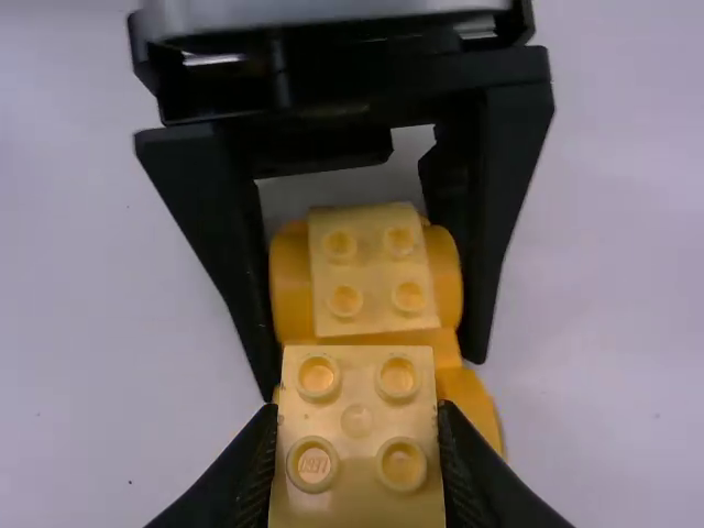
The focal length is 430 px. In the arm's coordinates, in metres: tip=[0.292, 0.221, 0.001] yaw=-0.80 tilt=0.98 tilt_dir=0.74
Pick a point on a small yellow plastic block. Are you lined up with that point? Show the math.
Small yellow plastic block: at (358, 457)
Going straight down, the gripper lands at: (356, 427)
Error right in the image: about 0.000 m
Error up in the image: about -0.007 m
Image right, in the arm's axes = (cos(yaw), sin(yaw)) = (cos(-0.80), sin(-0.80)) = (0.697, -0.717)
Image up, in the arm's axes = (-sin(yaw), cos(yaw)) = (0.717, 0.697)
Move = error right * image right + error up * image up = 0.000 * (0.697, -0.717) + (-0.007) * (0.717, 0.697) = (-0.005, -0.005) m
Target = tip + move = (0.292, 0.221) + (-0.005, -0.005) = (0.287, 0.216) m
Distance to move = sqrt((-0.005)^2 + (-0.005)^2) = 0.007 m
Lined up (within 0.02 m)? 0.007 < 0.02, so yes
